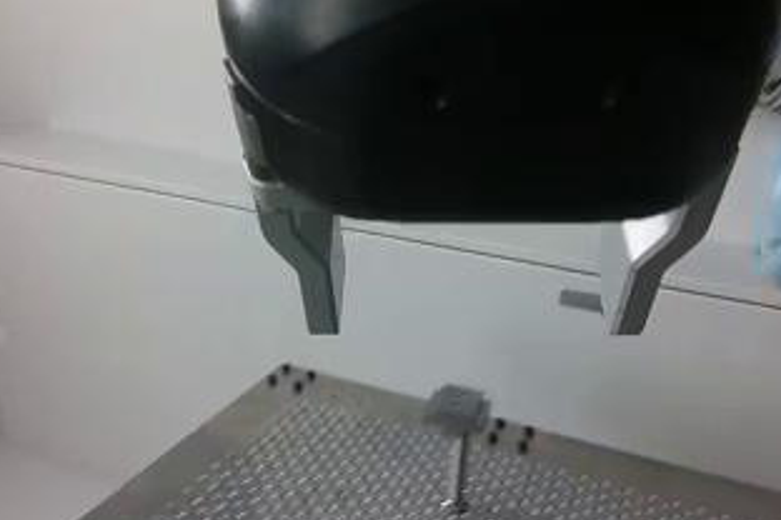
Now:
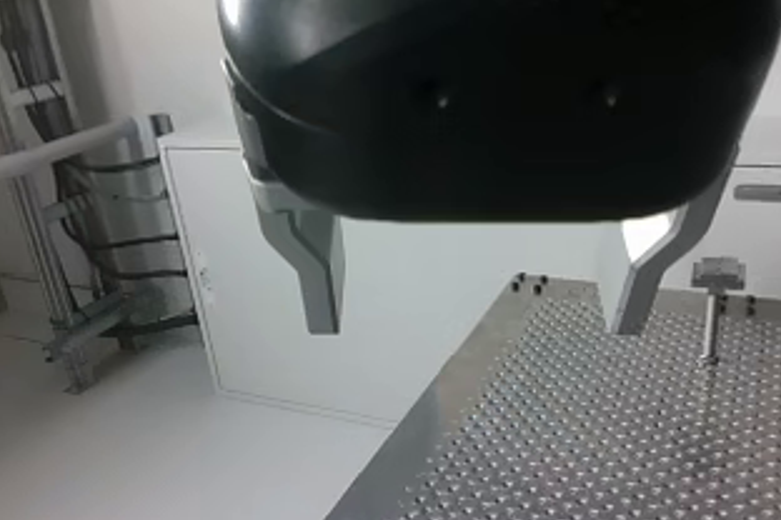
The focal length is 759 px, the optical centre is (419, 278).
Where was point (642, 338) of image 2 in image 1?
[389, 467]
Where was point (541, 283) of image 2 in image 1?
[306, 380]
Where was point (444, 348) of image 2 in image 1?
hidden
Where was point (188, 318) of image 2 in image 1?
out of view
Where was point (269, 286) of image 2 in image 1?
[64, 328]
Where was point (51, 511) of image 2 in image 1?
out of view
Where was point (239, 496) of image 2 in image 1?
out of view
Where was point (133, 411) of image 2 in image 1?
out of view
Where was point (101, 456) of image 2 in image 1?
out of view
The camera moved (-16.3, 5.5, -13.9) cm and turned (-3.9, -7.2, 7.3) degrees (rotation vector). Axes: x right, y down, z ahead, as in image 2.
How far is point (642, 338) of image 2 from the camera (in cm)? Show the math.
In image 1: (389, 467)
Lens distortion: small
With the camera's turn undone = (389, 467) rotated by (3.9, 7.2, -7.3) degrees = (505, 410)
Disparity in x = 505 - 642 = -137 px
Pixels from centre = 505 - 419 = 86 px
Depth = (focal length * move right - pixels from centre * move ahead) / disparity = (759 * (-16.3) - 86 * (-13.9)) / (-137) = (-12371.7 - (-1195.4)) / (-137) = -11176.3 / (-137) = 81.6 cm
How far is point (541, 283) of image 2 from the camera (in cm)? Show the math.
In image 1: (306, 380)
Lens distortion: small
With the camera's turn undone = (306, 380) rotated by (3.9, 7.2, -7.3) degrees = (413, 334)
Disparity in x = 413 - 541 = -128 px
Pixels from centre = 413 - 419 = -6 px
Depth = (focal length * move right - pixels from centre * move ahead) / disparity = (759 * (-16.3) - (-6) * (-13.9)) / (-128) = (-12371.7 - 83.4) / (-128) = -12455.1 / (-128) = 97.3 cm
